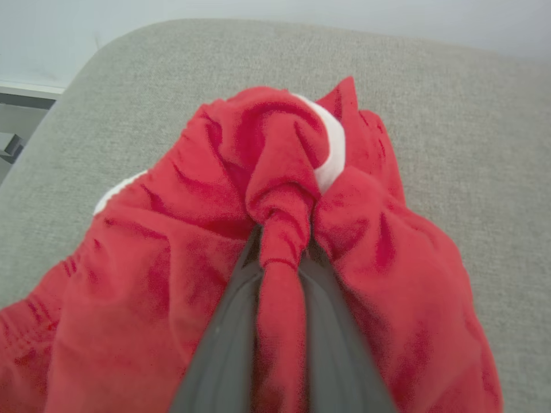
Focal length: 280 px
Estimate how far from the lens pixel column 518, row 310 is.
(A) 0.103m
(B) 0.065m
(A)
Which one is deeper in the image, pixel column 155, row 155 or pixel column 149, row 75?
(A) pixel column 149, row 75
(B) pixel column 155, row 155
(A)
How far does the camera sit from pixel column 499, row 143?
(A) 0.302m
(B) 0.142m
(B)
